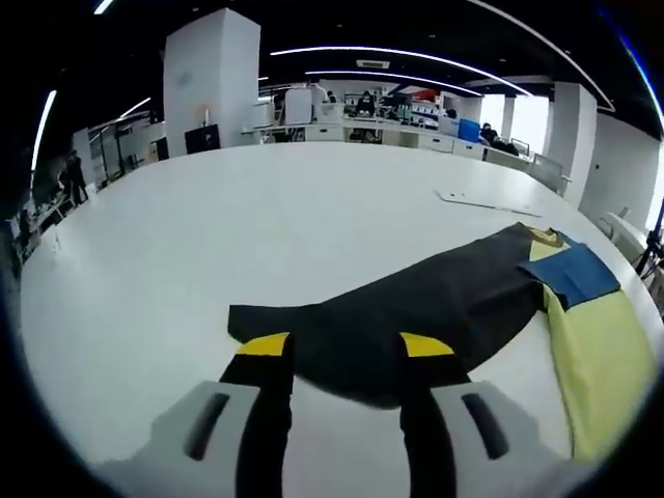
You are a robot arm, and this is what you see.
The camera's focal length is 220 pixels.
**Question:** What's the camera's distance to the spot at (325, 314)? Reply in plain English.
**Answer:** 171 millimetres or so.

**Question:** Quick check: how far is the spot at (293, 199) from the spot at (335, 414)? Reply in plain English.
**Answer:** That's roughly 346 millimetres.

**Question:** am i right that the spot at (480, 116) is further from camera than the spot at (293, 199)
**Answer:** Yes.

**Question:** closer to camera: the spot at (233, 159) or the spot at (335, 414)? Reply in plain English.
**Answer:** The nearer one is the spot at (335, 414).

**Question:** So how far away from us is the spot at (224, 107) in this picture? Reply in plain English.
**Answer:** Around 2001 millimetres.

